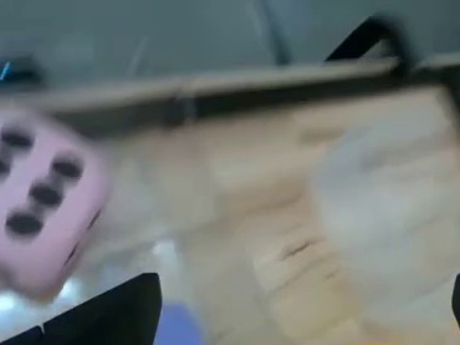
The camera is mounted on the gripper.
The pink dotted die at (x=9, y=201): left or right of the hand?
left

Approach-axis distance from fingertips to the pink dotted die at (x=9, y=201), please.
10.1 cm

